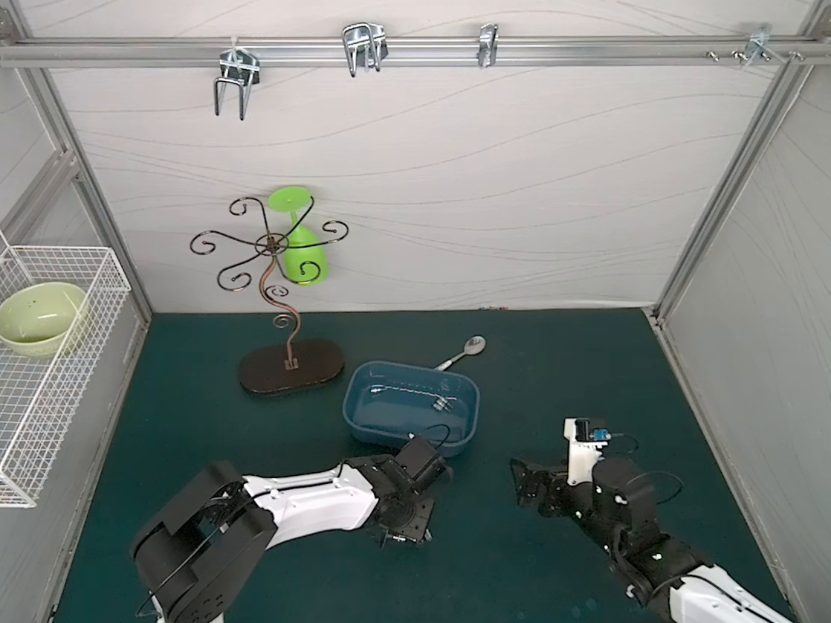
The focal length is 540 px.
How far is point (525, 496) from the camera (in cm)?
77.1
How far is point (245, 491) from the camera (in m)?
0.515
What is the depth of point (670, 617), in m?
0.599
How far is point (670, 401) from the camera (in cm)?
111.2
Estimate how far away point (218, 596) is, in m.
0.468
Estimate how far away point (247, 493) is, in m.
0.511
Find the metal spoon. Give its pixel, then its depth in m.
(475, 344), 1.162 m
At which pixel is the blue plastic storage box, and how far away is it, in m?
(381, 401), 1.105 m
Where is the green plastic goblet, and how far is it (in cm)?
(305, 262), 84.6 cm
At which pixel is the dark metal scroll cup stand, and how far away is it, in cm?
(270, 374), 109.3 cm
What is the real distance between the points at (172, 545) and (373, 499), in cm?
22.8
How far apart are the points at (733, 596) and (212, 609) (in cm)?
50.9
